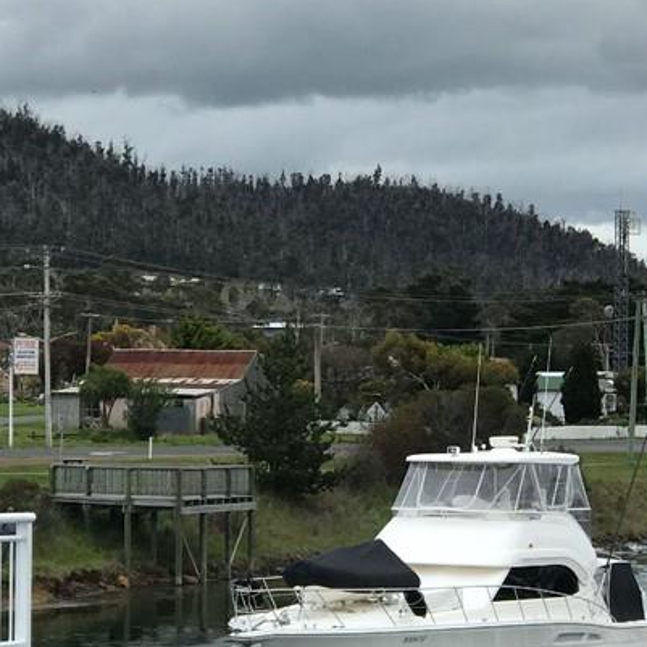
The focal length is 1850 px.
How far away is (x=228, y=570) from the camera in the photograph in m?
55.9

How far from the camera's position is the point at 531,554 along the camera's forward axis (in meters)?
37.7

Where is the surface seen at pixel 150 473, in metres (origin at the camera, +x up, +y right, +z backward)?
(-4.46, -5.12, -55.09)

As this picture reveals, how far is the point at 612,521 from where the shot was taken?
72.4m

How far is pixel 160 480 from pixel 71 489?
9.52 ft

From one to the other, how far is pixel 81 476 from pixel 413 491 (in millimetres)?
18457

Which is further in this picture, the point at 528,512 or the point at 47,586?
the point at 47,586

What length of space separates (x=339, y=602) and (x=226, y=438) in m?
30.1

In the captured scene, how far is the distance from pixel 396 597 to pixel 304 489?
2811cm

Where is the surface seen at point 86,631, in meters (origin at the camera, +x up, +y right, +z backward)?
(-7.32, -5.64, -44.00)

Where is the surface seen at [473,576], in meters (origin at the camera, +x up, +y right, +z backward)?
(-5.11, 3.02, -37.14)

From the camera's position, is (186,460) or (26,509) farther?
(186,460)

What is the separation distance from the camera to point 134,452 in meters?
75.0

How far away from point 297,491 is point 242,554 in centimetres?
525

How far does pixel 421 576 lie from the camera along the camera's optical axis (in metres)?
37.3

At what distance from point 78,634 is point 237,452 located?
101 ft

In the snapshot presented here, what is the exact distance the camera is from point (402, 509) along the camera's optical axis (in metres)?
39.7

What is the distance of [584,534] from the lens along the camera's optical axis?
1569 inches

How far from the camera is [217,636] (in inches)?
1730

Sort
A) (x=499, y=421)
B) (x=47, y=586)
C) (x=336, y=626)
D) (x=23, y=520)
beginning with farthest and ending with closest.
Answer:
(x=499, y=421), (x=47, y=586), (x=336, y=626), (x=23, y=520)

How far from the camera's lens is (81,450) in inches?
2919

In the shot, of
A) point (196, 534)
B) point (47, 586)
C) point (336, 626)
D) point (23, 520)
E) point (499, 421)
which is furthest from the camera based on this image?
point (499, 421)

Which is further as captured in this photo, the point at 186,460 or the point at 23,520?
the point at 186,460
